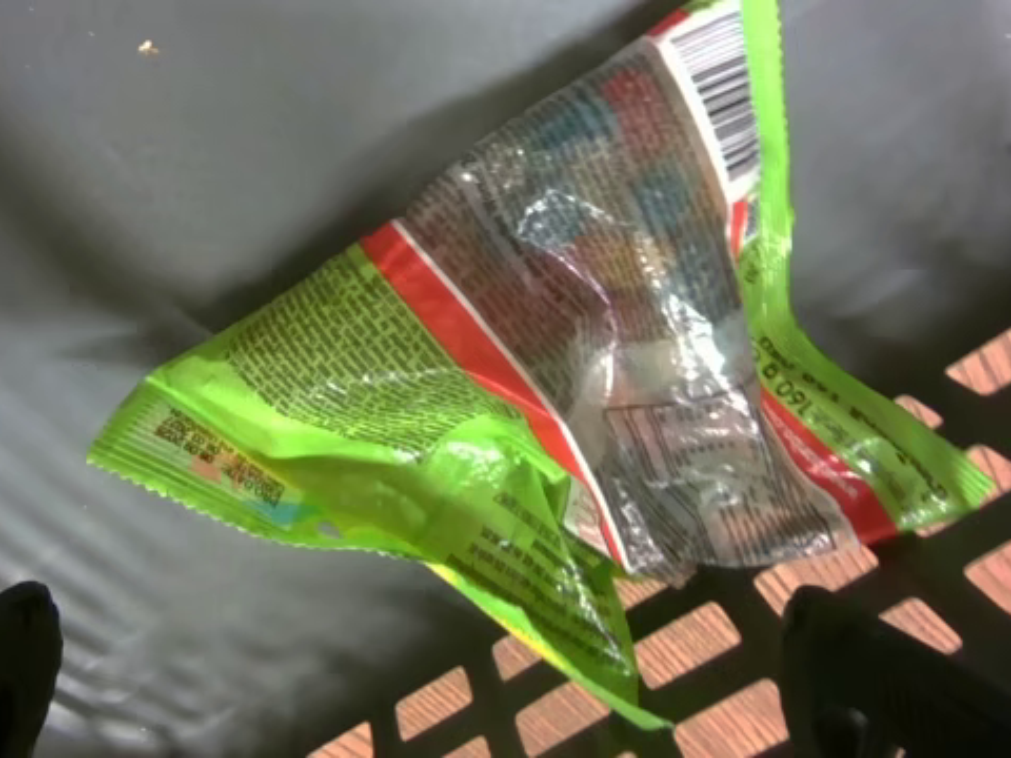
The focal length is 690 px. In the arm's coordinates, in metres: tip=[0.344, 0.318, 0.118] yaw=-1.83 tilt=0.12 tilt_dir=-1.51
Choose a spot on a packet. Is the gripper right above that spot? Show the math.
Packet: pixel (529, 407)
Spot straight below the gripper: (375, 415)
Gap right in the picture ≈ 0.033 m
Gap up in the picture ≈ 0.004 m
Picture right, in the arm's axes = (cos(yaw), sin(yaw)) = (cos(-1.83), sin(-1.83)) = (-0.256, -0.967)
Picture up, in the arm's axes = (-sin(yaw), cos(yaw)) = (0.967, -0.256)
Move = gap right × picture right + gap up × picture up = 0.033 × (-0.256, -0.967) + 0.004 × (0.967, -0.256) = (-0.005, -0.033) m
Goal = tip + move = (0.344, 0.318) + (-0.005, -0.033) = (0.339, 0.285) m
Distance to move = √((-0.005)² + (-0.033)²) = 0.033 m
Lined up (within 0.02 m)? 0.033 ≥ 0.02, so no
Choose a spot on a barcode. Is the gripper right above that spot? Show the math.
Barcode: pixel (708, 45)
Spot straight below the gripper: (375, 415)
Gap right in the picture ≈ 0.069 m
Gap up in the picture ≈ 0.076 m
Picture right, in the arm's axes = (cos(yaw), sin(yaw)) = (cos(-1.83), sin(-1.83)) = (-0.256, -0.967)
Picture up, in the arm's axes = (-sin(yaw), cos(yaw)) = (0.967, -0.256)
Move = gap right × picture right + gap up × picture up = 0.069 × (-0.256, -0.967) + 0.076 × (0.967, -0.256) = (0.056, -0.086) m
Goal = tip + move = (0.344, 0.318) + (0.056, -0.086) = (0.400, 0.232) m
Distance to move = √(0.056² + (-0.086)²) = 0.103 m
Lined up (within 0.02 m)? 0.103 ≥ 0.02, so no
